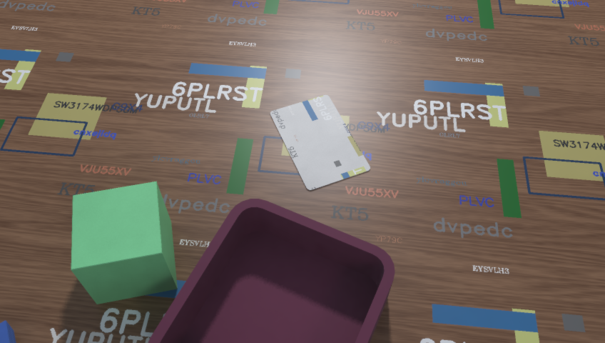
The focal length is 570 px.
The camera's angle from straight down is 35°.
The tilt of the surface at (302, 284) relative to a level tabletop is 0°.
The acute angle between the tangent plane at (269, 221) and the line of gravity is 0°.
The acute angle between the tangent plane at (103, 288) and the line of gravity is 0°.
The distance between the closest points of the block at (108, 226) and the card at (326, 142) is 10.4 cm.
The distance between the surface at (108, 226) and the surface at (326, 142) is 18.5 cm.
